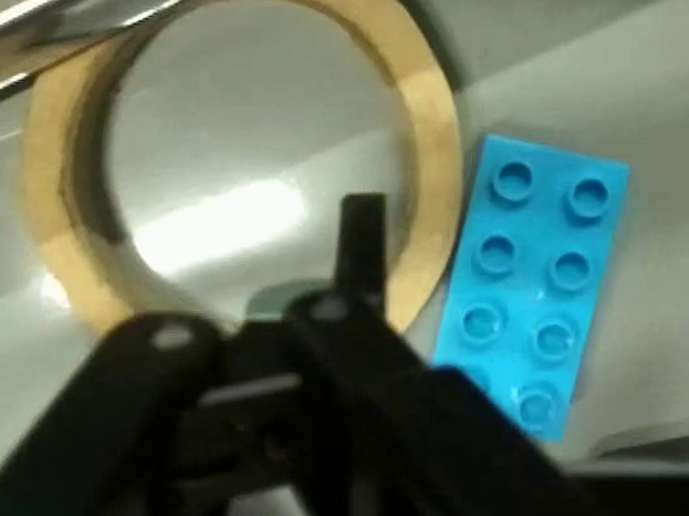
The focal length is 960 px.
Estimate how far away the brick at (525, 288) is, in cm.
25.6
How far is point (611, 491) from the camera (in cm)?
9.0
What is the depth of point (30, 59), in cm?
23.5
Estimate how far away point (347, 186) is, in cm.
26.2
